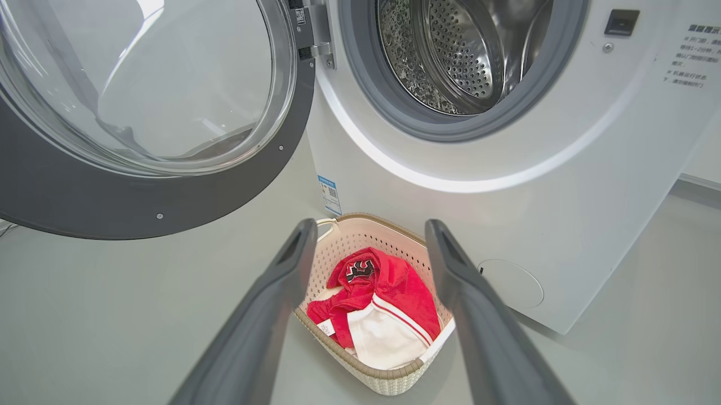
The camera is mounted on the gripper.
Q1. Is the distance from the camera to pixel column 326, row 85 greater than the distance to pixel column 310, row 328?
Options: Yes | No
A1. Yes

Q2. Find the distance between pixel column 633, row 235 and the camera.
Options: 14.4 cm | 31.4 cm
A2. 31.4 cm

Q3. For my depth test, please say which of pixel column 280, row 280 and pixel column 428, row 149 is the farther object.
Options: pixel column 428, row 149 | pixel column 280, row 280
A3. pixel column 428, row 149

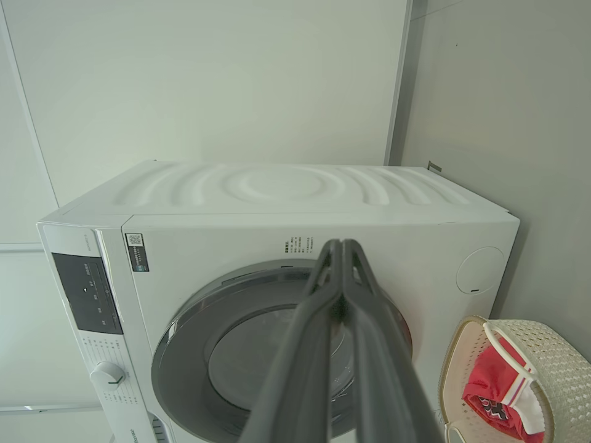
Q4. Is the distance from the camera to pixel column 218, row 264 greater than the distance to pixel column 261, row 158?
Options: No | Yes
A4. No

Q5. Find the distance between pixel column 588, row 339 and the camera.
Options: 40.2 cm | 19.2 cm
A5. 40.2 cm

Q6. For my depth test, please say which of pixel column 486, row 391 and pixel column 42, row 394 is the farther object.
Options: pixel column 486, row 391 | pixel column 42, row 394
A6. pixel column 42, row 394

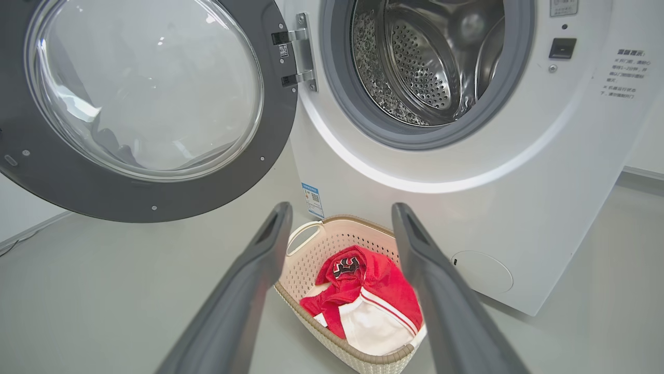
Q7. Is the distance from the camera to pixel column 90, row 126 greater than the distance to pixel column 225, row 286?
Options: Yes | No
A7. Yes

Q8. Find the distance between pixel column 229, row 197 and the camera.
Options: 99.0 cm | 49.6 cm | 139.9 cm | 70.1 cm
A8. 49.6 cm

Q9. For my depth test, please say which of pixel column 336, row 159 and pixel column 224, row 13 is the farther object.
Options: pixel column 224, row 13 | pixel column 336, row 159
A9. pixel column 336, row 159

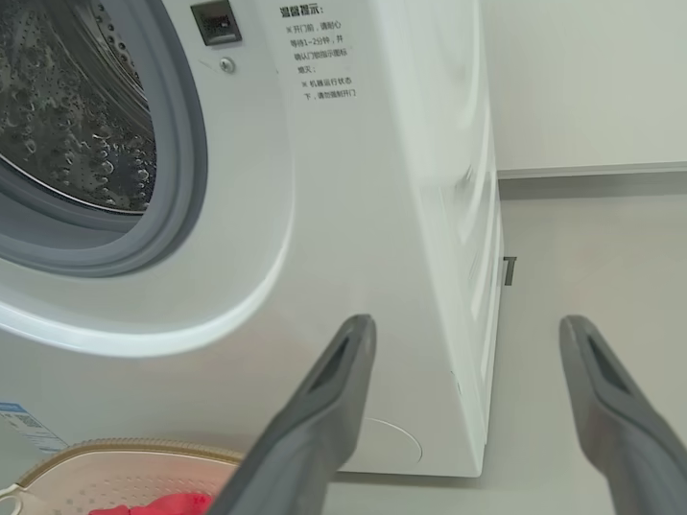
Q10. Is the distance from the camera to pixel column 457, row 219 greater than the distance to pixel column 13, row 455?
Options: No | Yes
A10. No

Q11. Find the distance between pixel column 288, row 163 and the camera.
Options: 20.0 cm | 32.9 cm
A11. 32.9 cm

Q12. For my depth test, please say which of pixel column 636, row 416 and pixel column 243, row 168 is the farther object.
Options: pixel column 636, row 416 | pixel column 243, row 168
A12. pixel column 243, row 168

